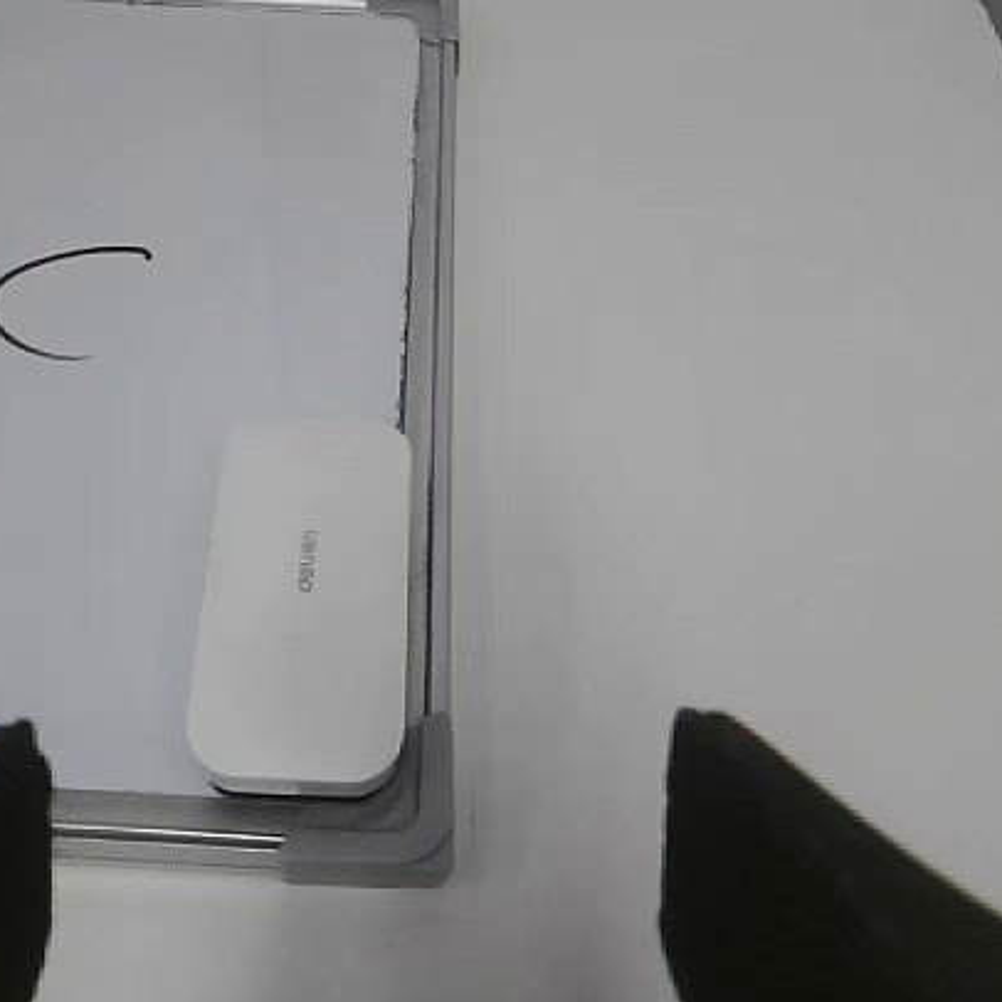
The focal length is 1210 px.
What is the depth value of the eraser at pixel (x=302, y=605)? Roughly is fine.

35 centimeters from the camera.

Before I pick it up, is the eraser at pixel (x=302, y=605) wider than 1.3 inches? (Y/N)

Y

